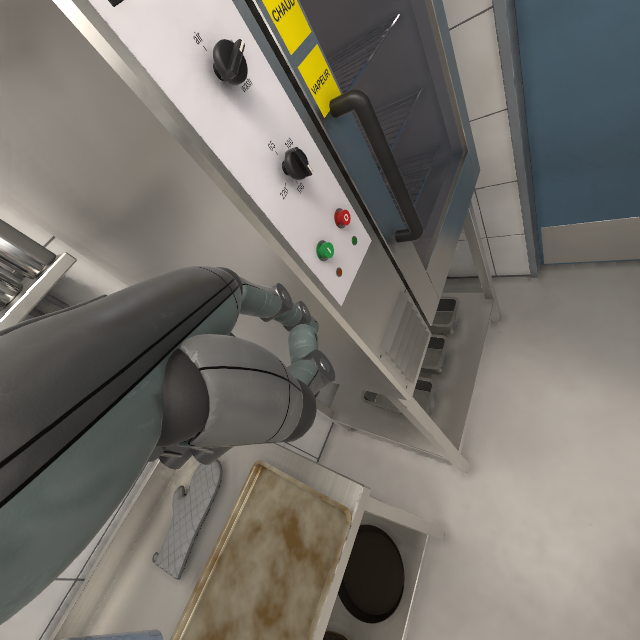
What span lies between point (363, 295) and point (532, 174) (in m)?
1.239

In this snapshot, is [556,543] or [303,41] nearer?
[303,41]

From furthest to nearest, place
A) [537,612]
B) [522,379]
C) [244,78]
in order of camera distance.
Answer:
[522,379]
[537,612]
[244,78]

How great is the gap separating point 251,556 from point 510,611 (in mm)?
949

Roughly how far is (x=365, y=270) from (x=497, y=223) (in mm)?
1262

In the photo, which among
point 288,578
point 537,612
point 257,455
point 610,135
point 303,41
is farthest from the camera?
point 610,135

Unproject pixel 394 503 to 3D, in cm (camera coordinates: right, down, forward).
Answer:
(33.9, 83.4, 143.0)

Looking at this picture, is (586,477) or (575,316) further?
(575,316)

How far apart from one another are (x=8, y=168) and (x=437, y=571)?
1.726 meters

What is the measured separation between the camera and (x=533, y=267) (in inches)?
64.01

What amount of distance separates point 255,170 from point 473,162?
90.5 cm

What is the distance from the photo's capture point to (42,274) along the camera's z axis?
619mm

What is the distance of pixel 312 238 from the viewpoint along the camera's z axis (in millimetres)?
461

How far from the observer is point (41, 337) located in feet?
0.209

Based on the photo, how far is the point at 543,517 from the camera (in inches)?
45.07

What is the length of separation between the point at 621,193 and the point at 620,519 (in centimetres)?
119.6

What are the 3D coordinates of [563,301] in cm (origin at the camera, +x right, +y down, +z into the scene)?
(118.7, -9.0, 153.4)

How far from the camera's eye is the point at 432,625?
1.140 metres

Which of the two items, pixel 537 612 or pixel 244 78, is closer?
pixel 244 78

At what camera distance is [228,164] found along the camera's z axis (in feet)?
1.155

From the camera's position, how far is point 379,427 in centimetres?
145.9

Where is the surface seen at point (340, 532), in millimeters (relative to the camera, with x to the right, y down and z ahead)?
(45, 469, 694)

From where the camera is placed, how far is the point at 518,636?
1.020 metres
